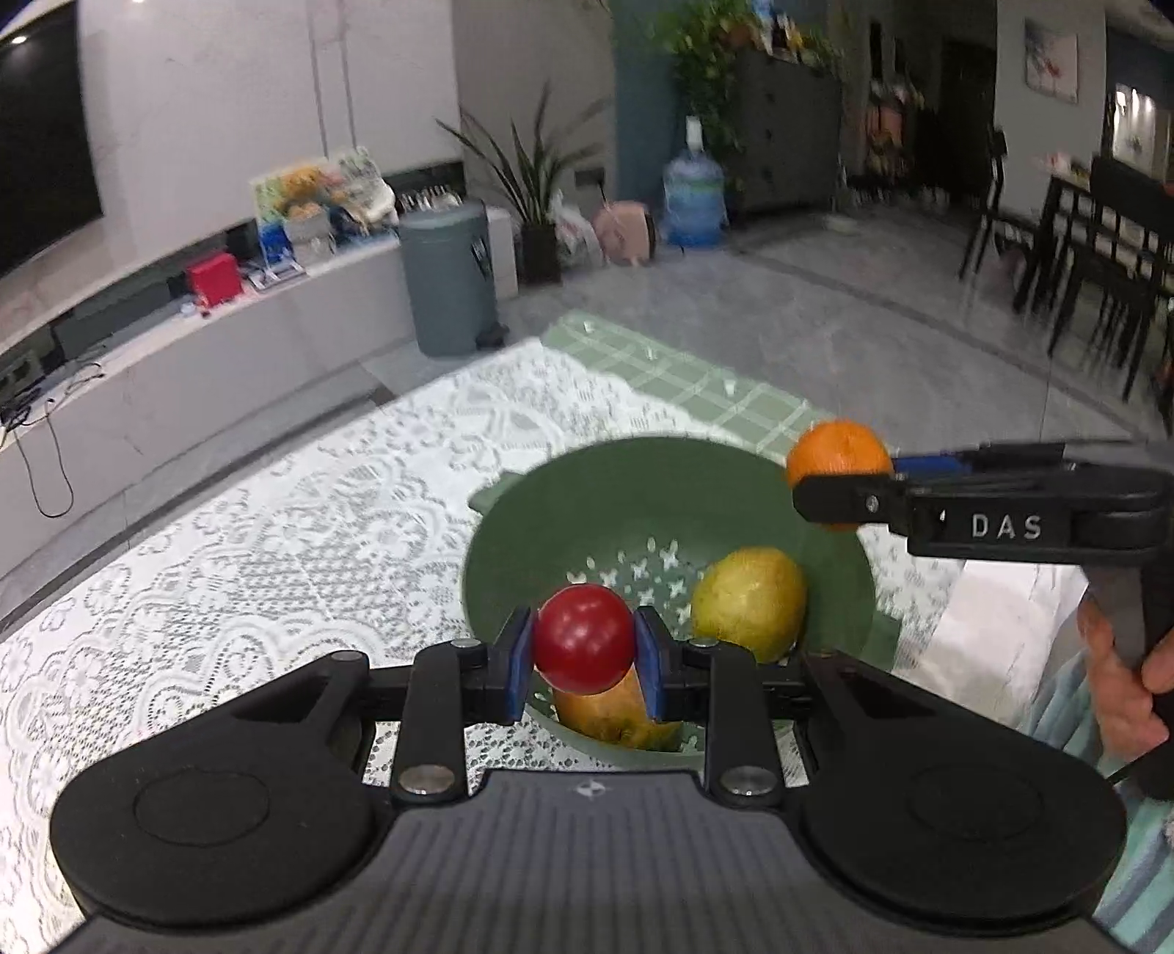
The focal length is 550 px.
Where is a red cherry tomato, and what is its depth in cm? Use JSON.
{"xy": [585, 634], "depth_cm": 13.6}
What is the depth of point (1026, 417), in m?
1.24
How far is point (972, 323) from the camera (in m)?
1.72
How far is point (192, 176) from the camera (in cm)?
104.1
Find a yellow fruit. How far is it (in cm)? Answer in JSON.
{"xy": [752, 597], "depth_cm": 25.8}
